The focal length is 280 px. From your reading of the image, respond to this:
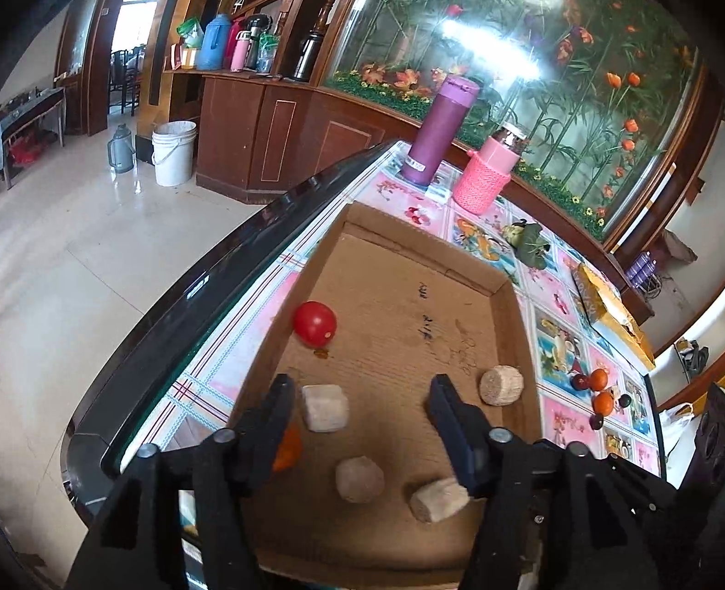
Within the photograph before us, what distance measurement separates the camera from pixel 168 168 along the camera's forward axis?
1301mm

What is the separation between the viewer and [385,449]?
6.42 inches

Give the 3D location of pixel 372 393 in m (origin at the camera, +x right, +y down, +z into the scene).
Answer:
(0.007, 0.068, 0.188)

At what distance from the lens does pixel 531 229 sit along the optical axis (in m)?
0.42

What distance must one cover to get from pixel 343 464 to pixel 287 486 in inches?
1.39

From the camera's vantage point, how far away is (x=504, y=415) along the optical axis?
20.9cm

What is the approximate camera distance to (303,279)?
0.20 metres

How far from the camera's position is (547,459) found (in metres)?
0.06

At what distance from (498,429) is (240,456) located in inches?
3.05

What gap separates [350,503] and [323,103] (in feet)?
4.90

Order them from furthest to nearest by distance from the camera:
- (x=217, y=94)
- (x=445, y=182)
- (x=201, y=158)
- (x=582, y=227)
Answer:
(x=201, y=158)
(x=582, y=227)
(x=217, y=94)
(x=445, y=182)

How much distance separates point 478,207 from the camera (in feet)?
1.56

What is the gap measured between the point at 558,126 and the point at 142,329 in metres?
1.63

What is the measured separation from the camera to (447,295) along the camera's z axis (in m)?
0.29

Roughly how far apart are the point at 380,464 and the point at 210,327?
150mm

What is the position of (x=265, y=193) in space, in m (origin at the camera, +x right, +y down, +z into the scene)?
(-0.563, -0.595, 1.501)

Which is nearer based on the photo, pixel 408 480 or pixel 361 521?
pixel 361 521

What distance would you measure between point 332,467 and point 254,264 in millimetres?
175

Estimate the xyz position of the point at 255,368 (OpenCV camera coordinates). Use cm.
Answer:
(-5.8, 3.9, 14.2)

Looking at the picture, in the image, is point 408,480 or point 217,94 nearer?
point 408,480

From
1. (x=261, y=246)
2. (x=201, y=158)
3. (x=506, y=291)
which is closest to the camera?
(x=261, y=246)

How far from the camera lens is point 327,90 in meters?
1.11

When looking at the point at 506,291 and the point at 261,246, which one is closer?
the point at 261,246
